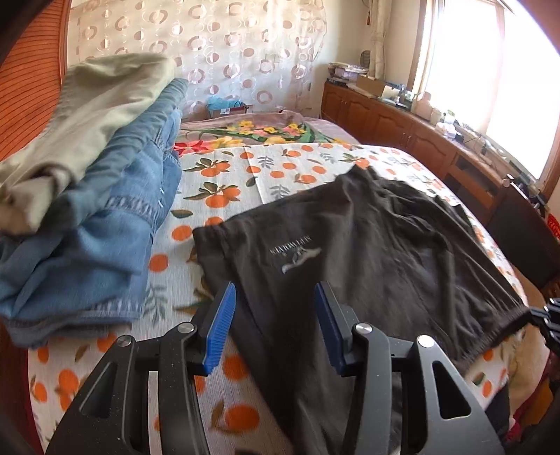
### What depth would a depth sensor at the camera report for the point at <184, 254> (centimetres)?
The camera is 18.5 centimetres from the point at <184, 254>.

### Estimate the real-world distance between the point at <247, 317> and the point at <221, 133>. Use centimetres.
Estimated: 103.5 centimetres.

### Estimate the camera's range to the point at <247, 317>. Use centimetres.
It's 14.8 centimetres away.

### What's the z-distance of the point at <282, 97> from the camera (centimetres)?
The depth is 174.9 centimetres.

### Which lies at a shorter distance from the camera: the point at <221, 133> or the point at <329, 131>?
The point at <221, 133>, I think.

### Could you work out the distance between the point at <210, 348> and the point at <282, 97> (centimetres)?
About 215.4 centimetres, straight-line.

